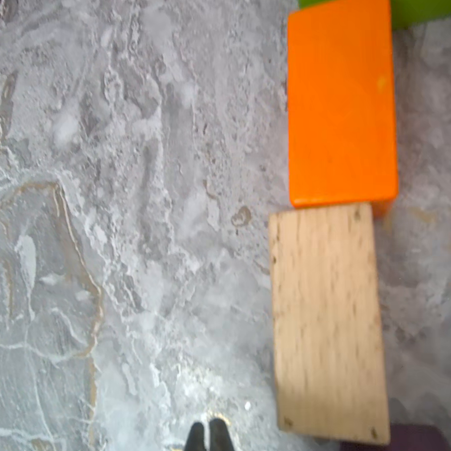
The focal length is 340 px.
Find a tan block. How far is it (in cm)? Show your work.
Pixel: (329, 351)
Edges: (273, 330), (380, 323)
Span in pixels = sqrt((380 - 273)**2 + (330 - 323)**2) = 107 px
True span ~ 2.8 cm
Distance = focal length * true span / span in pixels = 340 * 2.8 / 107 = 8.9 cm
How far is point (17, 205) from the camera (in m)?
0.18
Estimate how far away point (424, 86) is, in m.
0.12
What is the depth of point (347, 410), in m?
0.09
